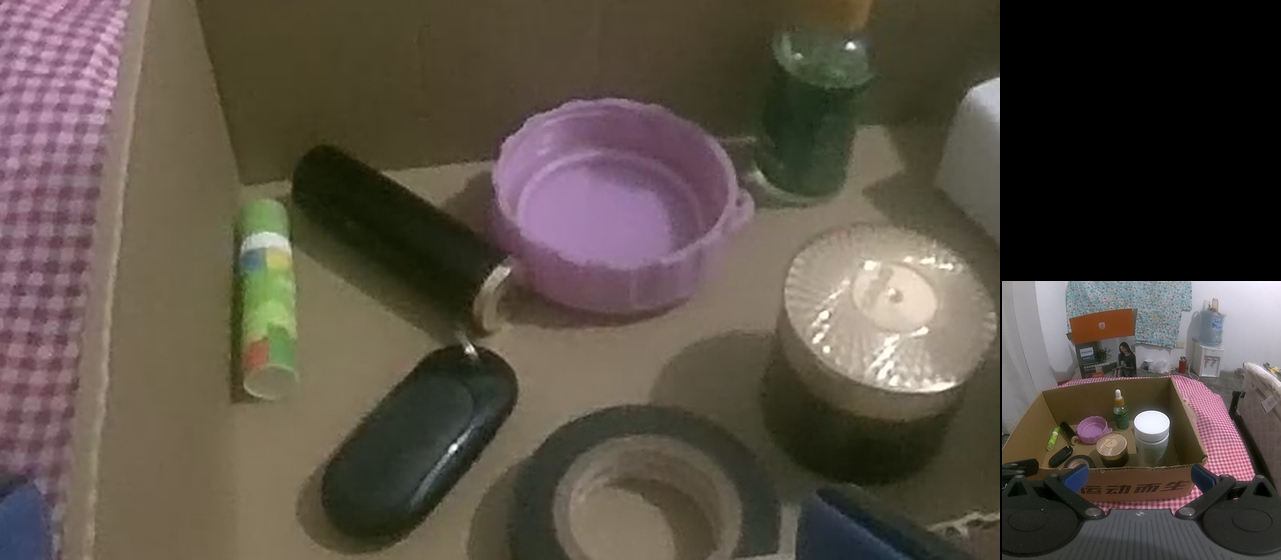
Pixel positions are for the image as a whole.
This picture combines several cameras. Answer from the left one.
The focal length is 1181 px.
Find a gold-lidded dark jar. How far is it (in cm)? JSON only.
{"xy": [885, 354], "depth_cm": 26.4}
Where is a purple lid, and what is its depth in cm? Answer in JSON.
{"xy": [618, 228], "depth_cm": 34.5}
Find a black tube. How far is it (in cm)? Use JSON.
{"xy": [398, 228], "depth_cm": 33.6}
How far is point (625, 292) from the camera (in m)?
0.319
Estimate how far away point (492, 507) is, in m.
0.287
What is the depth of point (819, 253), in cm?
28.7
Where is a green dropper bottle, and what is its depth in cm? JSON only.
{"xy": [823, 86], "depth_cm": 32.7}
